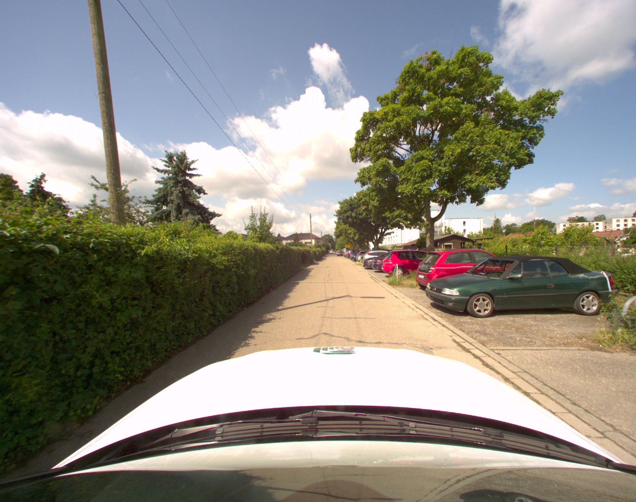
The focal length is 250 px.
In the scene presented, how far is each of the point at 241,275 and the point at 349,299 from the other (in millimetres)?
3253

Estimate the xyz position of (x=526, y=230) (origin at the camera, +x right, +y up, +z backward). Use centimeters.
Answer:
(1743, 172, -2034)

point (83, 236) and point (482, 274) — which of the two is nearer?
point (83, 236)

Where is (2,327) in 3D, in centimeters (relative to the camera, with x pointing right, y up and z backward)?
(-239, -57, -207)

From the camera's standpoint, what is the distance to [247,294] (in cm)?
758

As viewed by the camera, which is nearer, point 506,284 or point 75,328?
point 75,328

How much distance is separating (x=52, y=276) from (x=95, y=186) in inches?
617

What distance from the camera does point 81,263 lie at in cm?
266

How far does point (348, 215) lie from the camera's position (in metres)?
24.3

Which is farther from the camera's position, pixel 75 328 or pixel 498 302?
pixel 498 302

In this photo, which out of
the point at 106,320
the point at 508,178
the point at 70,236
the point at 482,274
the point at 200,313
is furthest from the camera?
the point at 508,178

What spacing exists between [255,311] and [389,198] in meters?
7.60

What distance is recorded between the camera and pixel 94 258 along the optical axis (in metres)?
2.82

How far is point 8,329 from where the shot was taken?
2.13 meters

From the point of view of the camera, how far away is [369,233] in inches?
1015

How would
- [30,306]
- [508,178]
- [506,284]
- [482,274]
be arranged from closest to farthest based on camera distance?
[30,306], [506,284], [482,274], [508,178]

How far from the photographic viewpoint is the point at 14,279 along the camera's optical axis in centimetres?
216

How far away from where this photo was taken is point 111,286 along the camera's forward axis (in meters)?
3.04

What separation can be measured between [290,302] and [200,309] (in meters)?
3.00

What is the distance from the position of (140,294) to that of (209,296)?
67.5 inches

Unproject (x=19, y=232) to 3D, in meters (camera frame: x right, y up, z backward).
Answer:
(-2.34, 0.14, -2.13)

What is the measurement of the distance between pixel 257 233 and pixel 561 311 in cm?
1093

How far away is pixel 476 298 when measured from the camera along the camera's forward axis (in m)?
5.69
